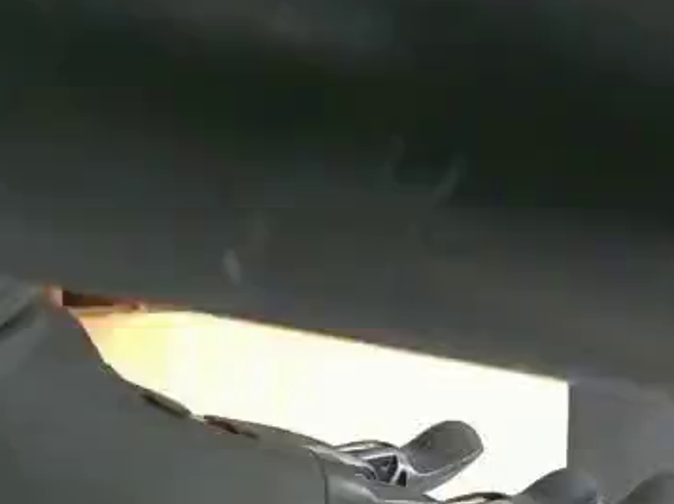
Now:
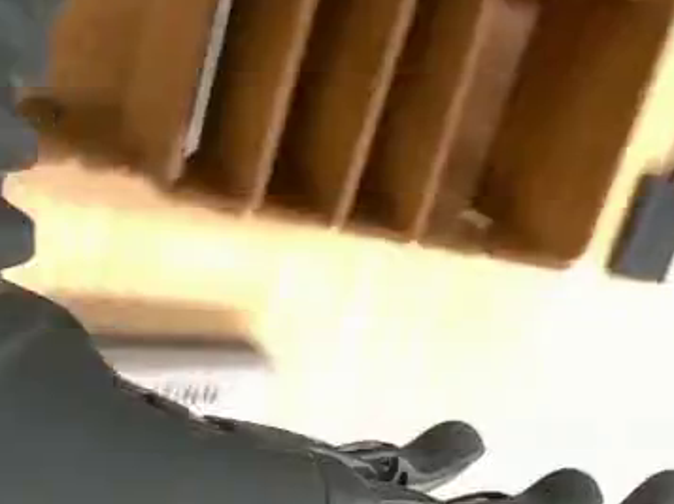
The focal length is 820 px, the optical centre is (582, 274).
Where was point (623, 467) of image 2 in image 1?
out of view
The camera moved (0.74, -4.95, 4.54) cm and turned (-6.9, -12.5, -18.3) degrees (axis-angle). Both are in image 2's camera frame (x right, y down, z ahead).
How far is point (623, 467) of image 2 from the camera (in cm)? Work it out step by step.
In image 1: out of view, so can't triangulate
Depth ≈ 66.7 cm
